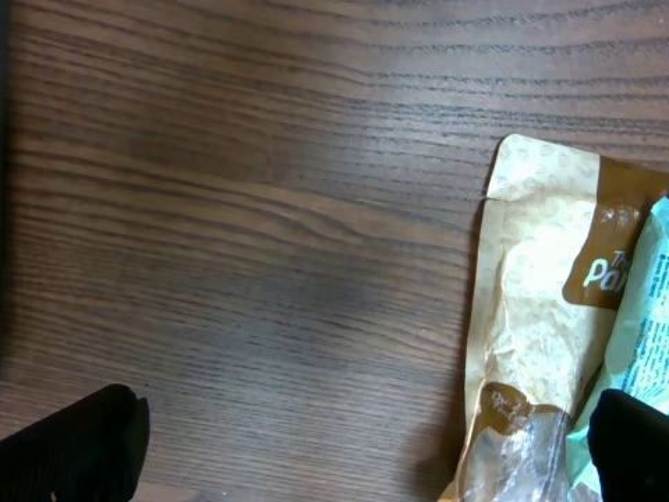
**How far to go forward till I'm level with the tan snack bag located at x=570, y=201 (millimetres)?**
Around 107 millimetres to go.

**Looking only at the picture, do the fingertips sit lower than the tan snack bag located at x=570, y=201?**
Yes.

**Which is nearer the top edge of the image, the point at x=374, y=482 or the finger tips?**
The finger tips are nearer the top of the image than the point at x=374, y=482.

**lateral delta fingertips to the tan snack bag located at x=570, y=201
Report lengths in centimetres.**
9 centimetres right to line up with the tan snack bag located at x=570, y=201.

